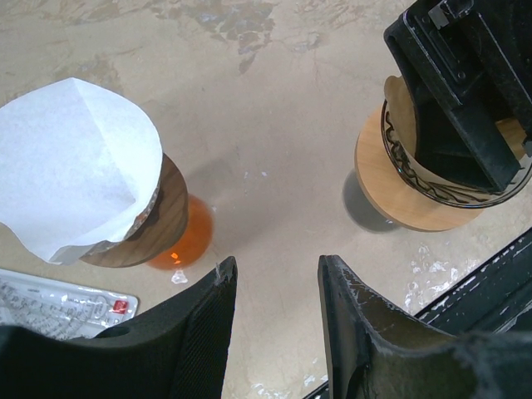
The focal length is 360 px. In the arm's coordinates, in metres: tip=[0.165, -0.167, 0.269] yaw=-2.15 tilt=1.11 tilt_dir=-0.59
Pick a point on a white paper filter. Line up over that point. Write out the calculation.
White paper filter: at (59, 170)
Going straight down, the gripper lands at: (286, 290)
Offset right in the picture ≈ -0.145 m
Offset up in the picture ≈ 0.064 m
Picture right, in the arm's axes = (cos(yaw), sin(yaw)) = (cos(-2.15), sin(-2.15)) = (-0.547, -0.837)
Picture up, in the arm's axes = (-sin(yaw), cos(yaw)) = (0.837, -0.547)
Move = offset right × picture right + offset up × picture up = -0.145 × (-0.547, -0.837) + 0.064 × (0.837, -0.547) = (0.133, 0.086) m
New position = tip + move = (0.165, -0.167) + (0.133, 0.086) = (0.298, -0.081) m
Length of the move = √(0.133² + 0.086²) = 0.158 m
Lined up before the move (within 0.02 m)? 0.158 ≥ 0.02, so no
